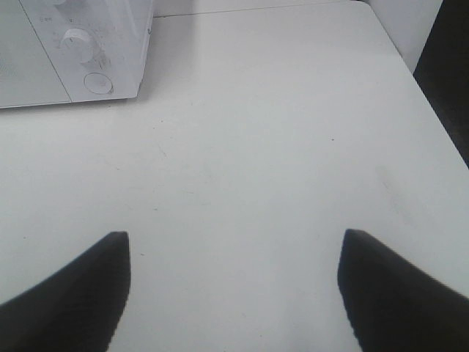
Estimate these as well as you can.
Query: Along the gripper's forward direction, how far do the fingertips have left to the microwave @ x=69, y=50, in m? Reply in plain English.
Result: Looking down the gripper's axis, the fingertips are behind the microwave @ x=69, y=50 by 0.357 m.
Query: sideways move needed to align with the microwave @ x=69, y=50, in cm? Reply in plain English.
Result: To line the gripper up with the microwave @ x=69, y=50, it needs to move 18.7 cm to the left.
